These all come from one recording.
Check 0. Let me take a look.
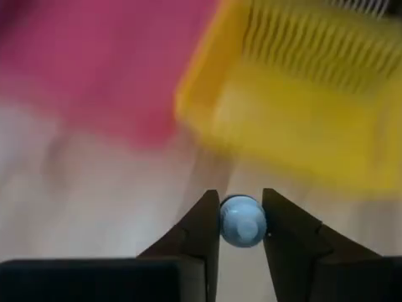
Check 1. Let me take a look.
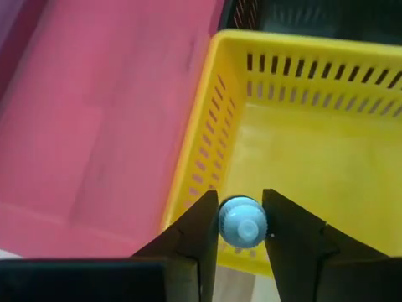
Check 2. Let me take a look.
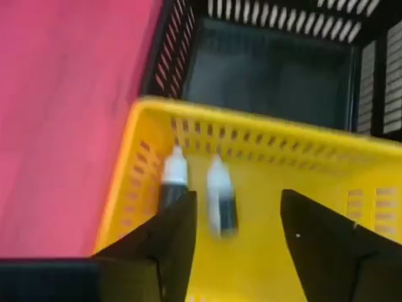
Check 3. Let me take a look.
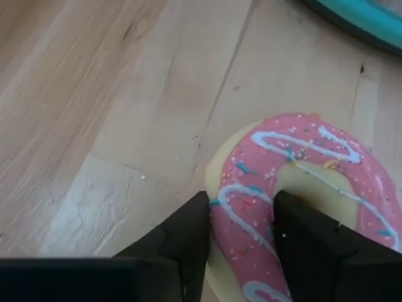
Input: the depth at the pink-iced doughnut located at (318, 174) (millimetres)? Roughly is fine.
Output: 97
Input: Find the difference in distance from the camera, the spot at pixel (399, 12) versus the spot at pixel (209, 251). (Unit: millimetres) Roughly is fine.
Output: 48
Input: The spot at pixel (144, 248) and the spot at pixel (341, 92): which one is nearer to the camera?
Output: spot at pixel (144, 248)
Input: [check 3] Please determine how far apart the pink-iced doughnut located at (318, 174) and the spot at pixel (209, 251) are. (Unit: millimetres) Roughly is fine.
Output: 48
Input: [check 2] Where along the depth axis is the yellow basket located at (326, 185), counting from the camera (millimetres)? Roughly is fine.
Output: 180
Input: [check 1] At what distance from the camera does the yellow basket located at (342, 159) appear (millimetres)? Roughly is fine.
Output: 162
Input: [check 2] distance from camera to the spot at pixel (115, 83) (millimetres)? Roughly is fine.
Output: 207
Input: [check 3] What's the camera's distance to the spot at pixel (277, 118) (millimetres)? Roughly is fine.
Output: 103
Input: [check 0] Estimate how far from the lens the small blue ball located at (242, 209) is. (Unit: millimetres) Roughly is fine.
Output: 87
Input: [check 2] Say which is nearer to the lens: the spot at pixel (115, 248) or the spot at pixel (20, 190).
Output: spot at pixel (115, 248)
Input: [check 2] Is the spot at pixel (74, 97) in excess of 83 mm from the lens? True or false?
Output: True.
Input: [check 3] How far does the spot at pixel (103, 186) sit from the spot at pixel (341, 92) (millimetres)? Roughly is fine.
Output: 135
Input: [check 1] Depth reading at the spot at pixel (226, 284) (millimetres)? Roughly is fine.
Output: 159
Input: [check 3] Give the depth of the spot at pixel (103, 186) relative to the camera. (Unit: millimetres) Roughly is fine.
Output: 115
